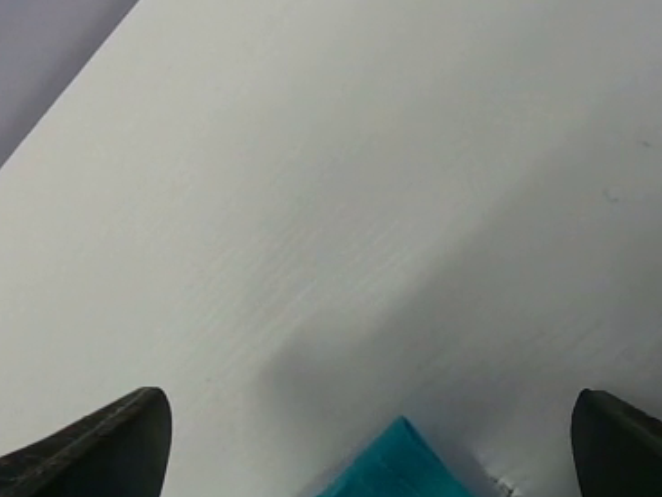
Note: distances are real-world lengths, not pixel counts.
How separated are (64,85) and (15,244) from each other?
2.04 inches

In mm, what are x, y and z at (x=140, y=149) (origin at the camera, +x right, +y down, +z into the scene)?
(-55, -28, 211)

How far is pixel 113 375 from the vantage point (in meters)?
0.203

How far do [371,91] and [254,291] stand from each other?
59mm

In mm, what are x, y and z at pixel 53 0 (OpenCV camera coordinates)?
(-78, -70, 211)

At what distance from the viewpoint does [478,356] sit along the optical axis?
158 millimetres

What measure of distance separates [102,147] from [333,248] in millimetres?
84

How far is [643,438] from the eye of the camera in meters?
0.104

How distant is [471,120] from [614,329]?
0.058 meters

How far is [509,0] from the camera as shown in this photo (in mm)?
168

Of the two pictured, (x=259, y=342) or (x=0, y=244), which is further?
(x=0, y=244)

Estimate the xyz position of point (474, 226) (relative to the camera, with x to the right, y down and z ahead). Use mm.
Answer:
(33, -5, 163)

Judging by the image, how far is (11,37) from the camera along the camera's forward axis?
0.212 m

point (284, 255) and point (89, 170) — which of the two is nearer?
point (284, 255)

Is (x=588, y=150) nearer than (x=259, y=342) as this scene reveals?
Yes

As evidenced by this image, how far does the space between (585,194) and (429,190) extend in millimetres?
36

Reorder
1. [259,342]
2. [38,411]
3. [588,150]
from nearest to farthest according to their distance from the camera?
[588,150] < [259,342] < [38,411]

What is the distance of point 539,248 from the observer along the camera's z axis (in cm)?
15.6

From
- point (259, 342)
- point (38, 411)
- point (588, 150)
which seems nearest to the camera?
point (588, 150)

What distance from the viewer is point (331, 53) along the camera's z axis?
7.37 inches

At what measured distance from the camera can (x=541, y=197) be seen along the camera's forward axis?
15.7cm

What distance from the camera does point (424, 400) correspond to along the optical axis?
0.162m
